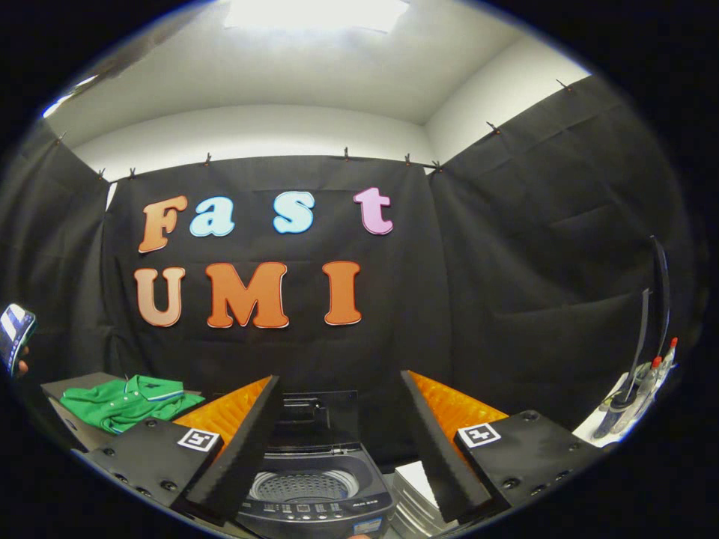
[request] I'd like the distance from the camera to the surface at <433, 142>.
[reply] 234.4 cm.
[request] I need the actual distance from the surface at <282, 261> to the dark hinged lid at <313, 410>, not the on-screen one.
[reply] 78.7 cm.
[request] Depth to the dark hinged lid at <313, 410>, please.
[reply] 54.4 cm.
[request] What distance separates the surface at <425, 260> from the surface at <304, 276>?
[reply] 66.2 cm.
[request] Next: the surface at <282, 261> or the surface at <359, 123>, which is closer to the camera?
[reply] The surface at <282, 261>.
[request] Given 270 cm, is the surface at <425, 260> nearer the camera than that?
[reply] Yes.
